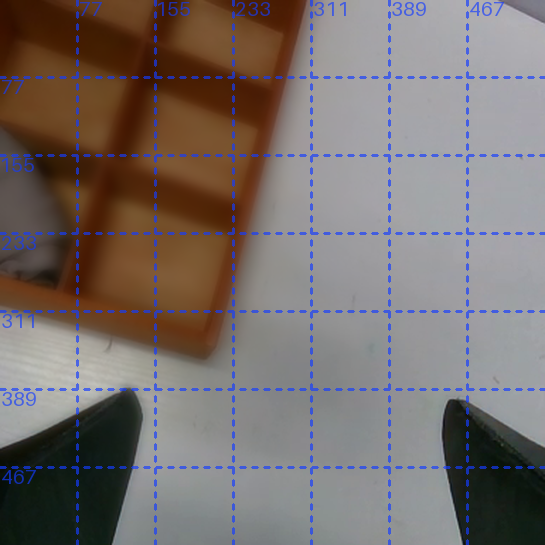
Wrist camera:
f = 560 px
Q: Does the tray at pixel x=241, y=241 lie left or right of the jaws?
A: left
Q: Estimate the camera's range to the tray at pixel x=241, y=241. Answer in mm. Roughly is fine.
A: 331
